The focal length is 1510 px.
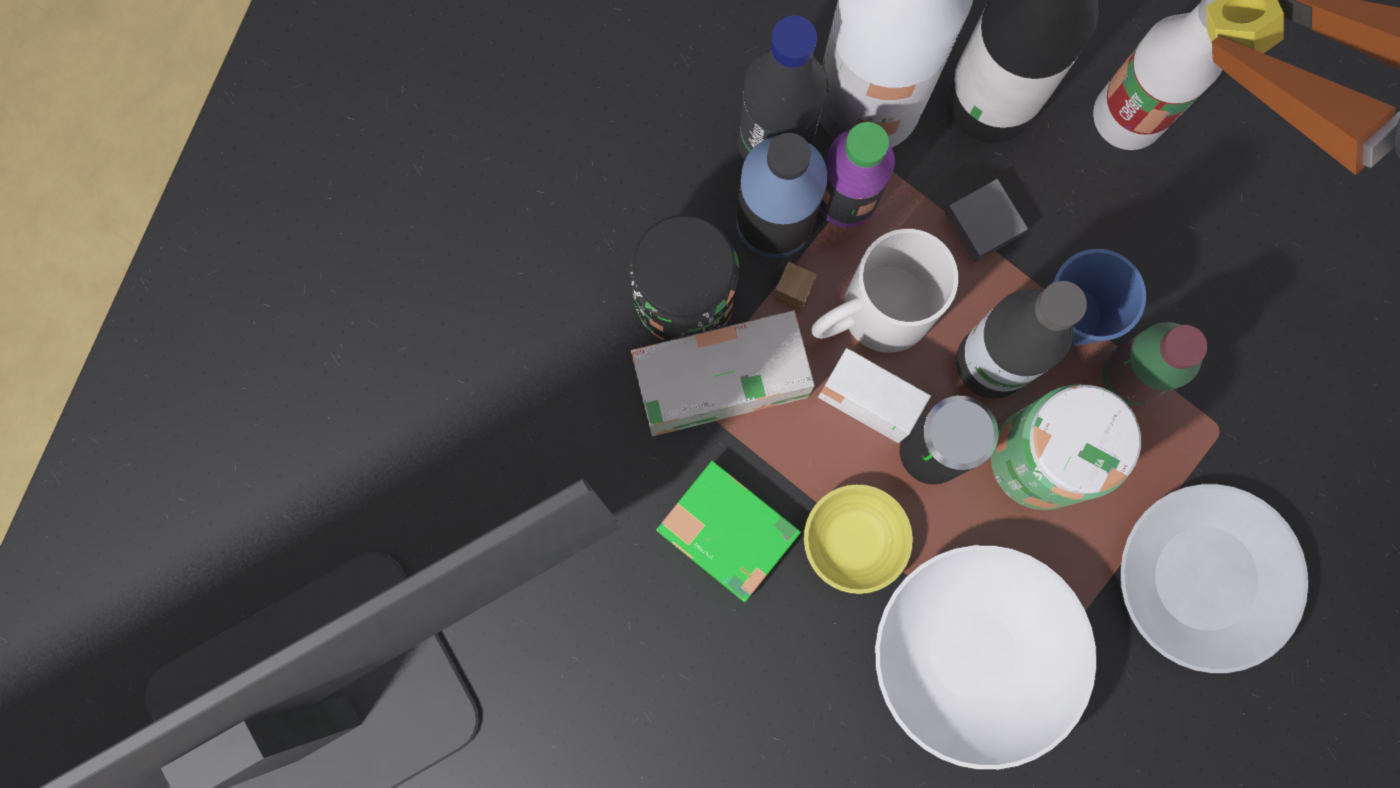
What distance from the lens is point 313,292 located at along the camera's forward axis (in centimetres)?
121.9

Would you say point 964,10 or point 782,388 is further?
point 782,388

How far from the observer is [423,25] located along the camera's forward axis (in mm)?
1251

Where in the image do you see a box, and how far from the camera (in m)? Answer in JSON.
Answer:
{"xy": [723, 373], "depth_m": 1.142}

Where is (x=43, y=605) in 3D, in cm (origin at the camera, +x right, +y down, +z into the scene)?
(-51.3, 16.5, 118.2)

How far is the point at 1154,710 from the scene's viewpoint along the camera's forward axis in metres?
1.18

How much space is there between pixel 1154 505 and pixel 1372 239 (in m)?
0.29

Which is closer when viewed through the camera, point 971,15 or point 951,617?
point 951,617

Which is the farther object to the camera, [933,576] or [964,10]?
[933,576]

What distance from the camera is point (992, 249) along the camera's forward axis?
3.957 feet

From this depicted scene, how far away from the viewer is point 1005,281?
1.22 m

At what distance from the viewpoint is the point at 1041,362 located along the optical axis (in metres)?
1.06

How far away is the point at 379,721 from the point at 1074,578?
0.55 metres

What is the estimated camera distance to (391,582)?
117.6cm

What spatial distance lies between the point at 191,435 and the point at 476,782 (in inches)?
13.97

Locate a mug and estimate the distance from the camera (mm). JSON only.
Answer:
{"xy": [896, 288], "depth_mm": 1217}

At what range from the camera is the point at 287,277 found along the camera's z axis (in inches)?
48.05

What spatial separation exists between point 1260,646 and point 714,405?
1.514ft

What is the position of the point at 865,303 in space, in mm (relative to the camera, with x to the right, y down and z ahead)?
(121, -66, 1108)
